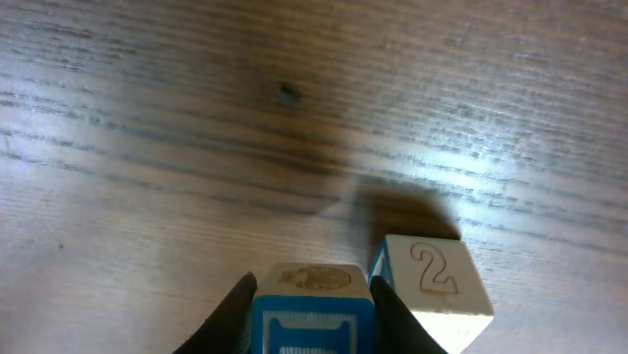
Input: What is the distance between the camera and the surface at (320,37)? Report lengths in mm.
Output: 79 mm
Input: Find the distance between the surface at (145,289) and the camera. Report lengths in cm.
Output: 15.0 cm
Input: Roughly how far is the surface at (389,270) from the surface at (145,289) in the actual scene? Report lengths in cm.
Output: 11.5 cm
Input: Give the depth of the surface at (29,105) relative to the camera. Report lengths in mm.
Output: 92 mm
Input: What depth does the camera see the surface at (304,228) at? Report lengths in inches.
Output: 4.7 in
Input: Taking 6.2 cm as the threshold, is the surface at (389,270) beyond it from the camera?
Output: yes
